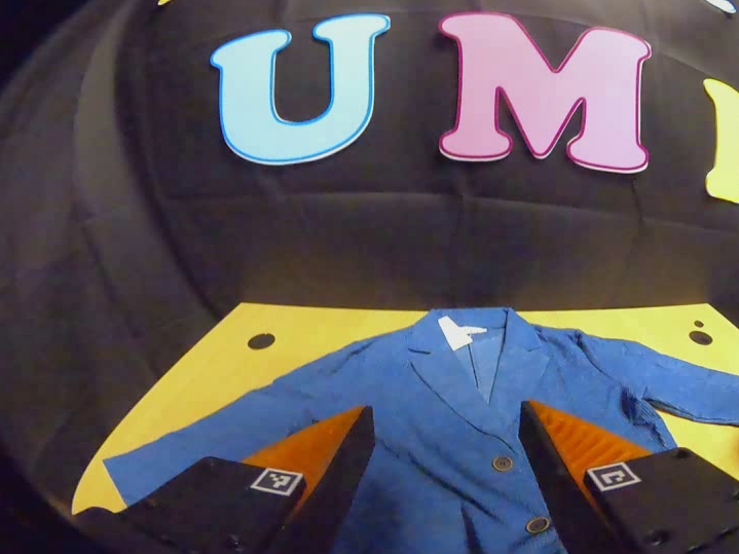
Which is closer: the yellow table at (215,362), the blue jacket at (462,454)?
blue jacket
